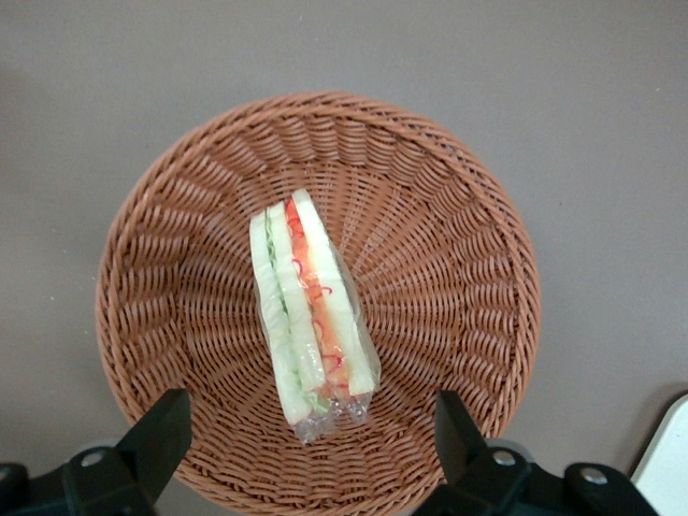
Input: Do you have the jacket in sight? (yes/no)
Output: no
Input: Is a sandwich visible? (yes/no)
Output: yes
